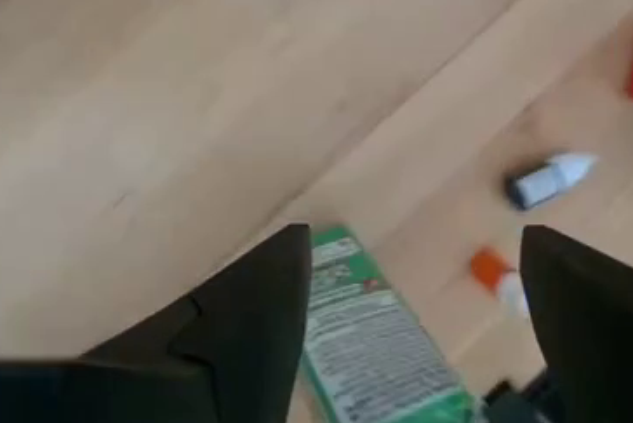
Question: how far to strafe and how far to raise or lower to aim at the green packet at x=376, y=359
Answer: Left 0.8 cm, then down 6.2 cm

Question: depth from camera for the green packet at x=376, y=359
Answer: 17.3 cm

